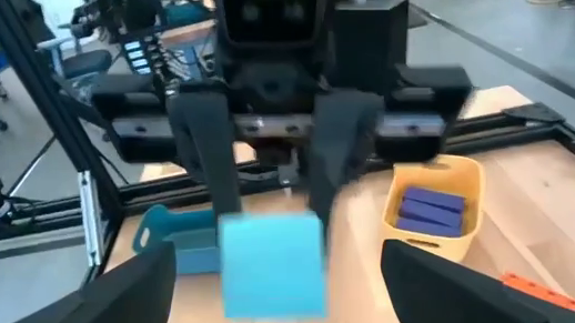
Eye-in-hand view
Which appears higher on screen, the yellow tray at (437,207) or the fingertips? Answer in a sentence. The yellow tray at (437,207) is higher in the shot.
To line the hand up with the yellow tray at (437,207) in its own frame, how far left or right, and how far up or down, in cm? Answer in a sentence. It's 23.4 cm right and 12.3 cm down in the gripper's frame.
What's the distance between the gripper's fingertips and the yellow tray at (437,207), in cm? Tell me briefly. Approximately 42.7 cm.
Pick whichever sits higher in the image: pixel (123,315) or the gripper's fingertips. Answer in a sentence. In the image, the gripper's fingertips appear higher than pixel (123,315).
